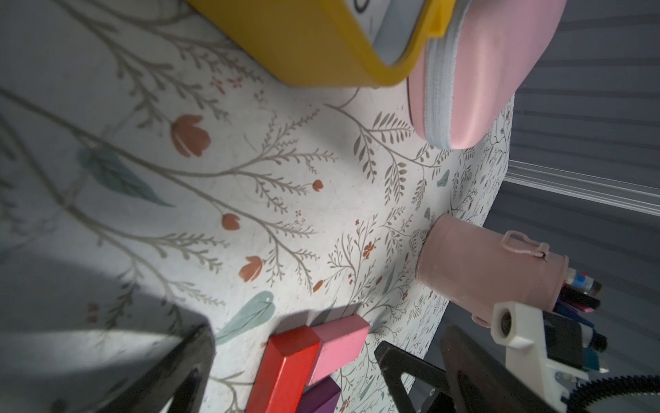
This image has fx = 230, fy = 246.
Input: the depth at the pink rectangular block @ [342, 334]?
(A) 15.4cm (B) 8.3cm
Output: A
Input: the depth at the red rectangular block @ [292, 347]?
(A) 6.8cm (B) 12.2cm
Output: B
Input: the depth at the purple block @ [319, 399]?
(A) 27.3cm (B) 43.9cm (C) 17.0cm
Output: C
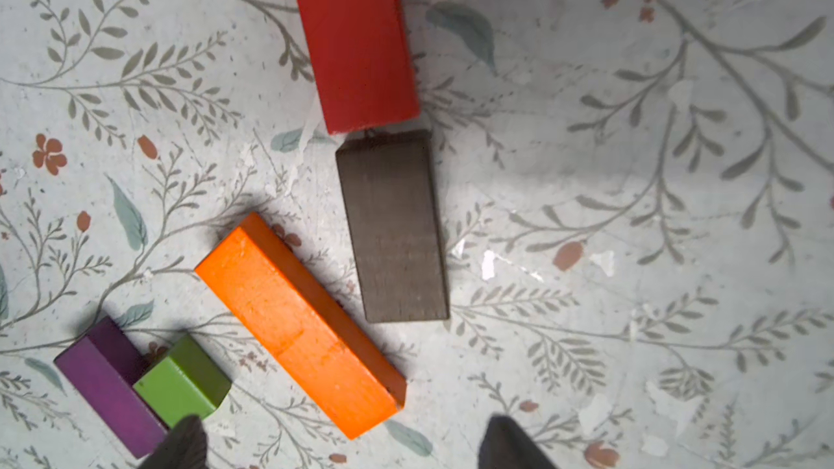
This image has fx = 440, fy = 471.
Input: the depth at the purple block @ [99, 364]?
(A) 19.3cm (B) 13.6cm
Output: A
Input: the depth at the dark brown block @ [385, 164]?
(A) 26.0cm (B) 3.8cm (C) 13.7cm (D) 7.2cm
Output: C
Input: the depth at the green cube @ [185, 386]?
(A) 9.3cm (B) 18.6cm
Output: B
